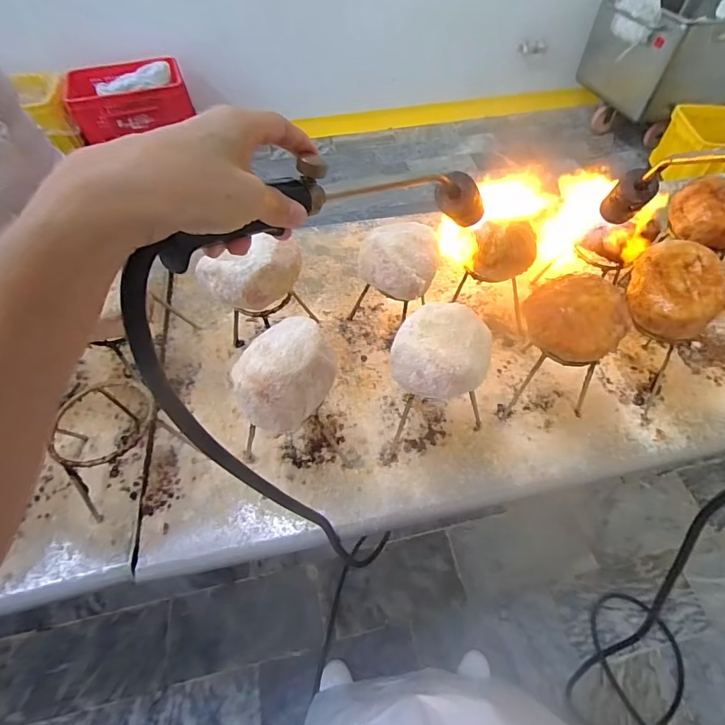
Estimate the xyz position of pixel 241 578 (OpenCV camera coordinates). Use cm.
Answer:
(-36.1, 65.0, 132.2)

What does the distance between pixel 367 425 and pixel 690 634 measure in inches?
49.60

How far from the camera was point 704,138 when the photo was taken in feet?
5.99

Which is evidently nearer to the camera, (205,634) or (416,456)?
(416,456)

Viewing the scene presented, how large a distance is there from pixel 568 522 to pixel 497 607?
1.108 feet

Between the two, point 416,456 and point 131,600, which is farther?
point 131,600

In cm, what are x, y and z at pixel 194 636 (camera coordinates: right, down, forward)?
(-47.4, 77.6, 126.5)

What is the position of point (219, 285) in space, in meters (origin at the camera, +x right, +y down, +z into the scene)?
(-0.196, -0.109, 0.587)

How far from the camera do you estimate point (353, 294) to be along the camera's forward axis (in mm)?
882

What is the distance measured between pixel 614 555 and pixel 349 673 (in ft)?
2.81

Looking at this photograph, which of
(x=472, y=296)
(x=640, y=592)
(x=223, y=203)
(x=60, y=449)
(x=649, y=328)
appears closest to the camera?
(x=223, y=203)

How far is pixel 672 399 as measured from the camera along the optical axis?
705 mm

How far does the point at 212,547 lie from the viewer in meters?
0.62

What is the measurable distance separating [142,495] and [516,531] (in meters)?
1.09

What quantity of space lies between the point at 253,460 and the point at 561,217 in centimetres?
75.8

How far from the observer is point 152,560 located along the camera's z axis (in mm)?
618

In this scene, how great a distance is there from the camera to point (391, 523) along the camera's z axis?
62.9 cm

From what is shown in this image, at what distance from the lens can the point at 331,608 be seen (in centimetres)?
125.7

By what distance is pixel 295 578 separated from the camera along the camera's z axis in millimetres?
1322

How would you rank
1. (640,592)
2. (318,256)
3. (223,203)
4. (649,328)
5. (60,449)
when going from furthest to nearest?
(640,592), (318,256), (60,449), (649,328), (223,203)

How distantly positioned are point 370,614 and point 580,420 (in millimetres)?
893

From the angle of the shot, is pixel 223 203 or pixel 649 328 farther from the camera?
pixel 649 328

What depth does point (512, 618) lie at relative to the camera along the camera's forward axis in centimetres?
119.1
